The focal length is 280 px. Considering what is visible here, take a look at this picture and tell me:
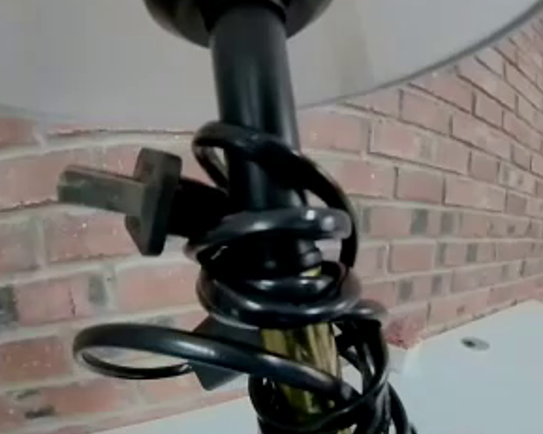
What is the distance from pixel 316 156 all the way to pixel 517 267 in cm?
66.4

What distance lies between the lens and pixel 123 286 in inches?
11.19

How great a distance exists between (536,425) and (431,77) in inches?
21.32

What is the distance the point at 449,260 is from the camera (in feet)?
1.516

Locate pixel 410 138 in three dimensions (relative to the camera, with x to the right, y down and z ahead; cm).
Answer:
(20.1, -12.9, 40.5)

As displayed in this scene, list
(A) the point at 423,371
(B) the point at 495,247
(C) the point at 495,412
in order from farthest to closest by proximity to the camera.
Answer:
(B) the point at 495,247, (A) the point at 423,371, (C) the point at 495,412

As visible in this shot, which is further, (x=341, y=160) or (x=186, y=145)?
(x=341, y=160)

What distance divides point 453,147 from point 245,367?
0.524 metres

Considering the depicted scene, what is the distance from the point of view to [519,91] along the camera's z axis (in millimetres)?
519

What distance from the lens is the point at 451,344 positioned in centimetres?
41.9

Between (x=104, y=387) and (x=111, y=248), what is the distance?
0.516 ft

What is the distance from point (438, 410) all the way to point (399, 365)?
0.096 m

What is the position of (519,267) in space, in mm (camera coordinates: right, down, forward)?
(667, 98, 584)

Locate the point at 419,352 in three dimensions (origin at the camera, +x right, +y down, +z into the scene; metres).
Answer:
(0.255, 0.227, 0.404)

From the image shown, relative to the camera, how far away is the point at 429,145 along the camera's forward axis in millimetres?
421

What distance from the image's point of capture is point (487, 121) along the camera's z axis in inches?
18.74

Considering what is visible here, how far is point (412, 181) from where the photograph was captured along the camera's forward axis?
16.26 inches

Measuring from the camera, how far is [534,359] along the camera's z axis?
330 mm

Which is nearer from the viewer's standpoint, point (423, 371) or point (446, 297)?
point (423, 371)

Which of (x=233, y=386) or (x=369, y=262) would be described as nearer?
(x=233, y=386)

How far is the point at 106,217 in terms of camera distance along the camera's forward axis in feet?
0.914

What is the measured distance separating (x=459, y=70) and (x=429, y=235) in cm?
30.8

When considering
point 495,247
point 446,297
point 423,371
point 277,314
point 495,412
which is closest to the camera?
point 277,314
